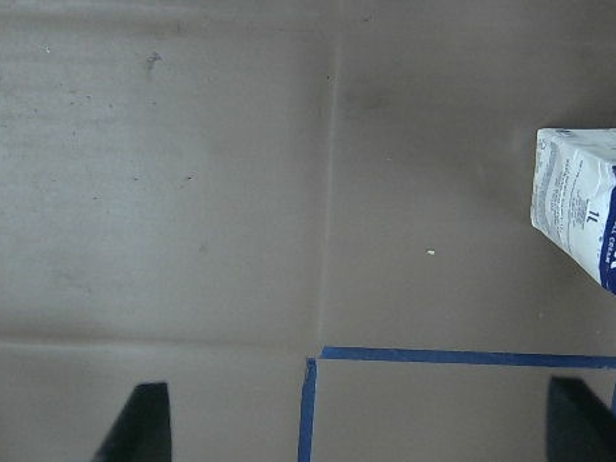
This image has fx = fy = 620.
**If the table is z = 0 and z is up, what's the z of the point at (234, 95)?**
0.0 cm.

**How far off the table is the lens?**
41.3 cm.

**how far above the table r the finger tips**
27.1 cm.

